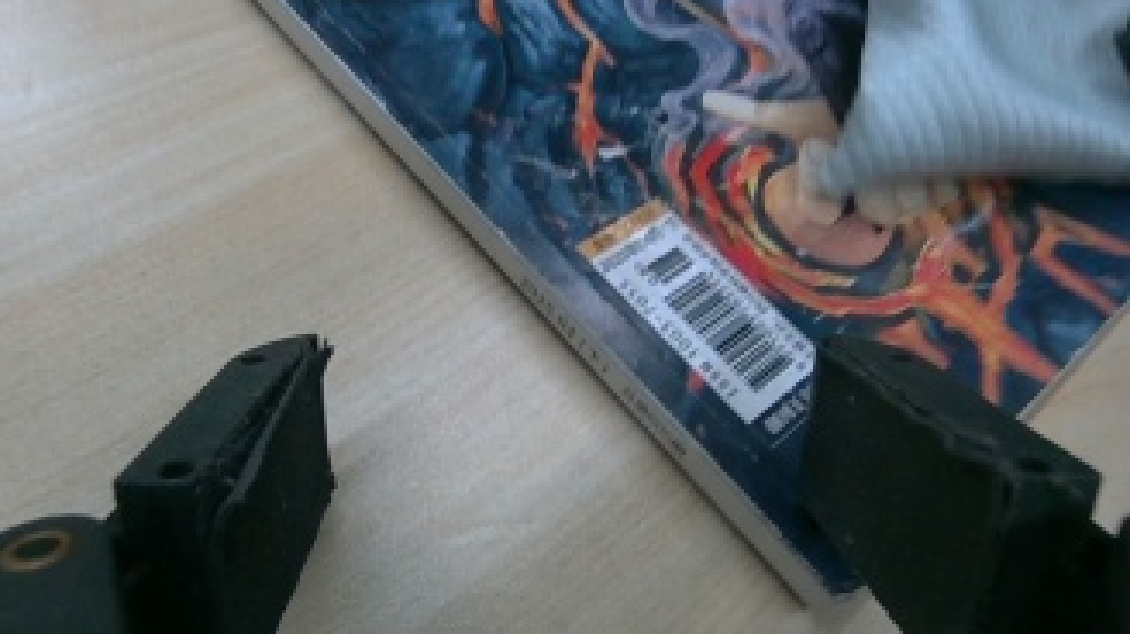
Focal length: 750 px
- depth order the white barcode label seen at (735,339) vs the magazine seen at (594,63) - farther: The magazine.
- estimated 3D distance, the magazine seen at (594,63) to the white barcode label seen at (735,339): 6.5 centimetres.
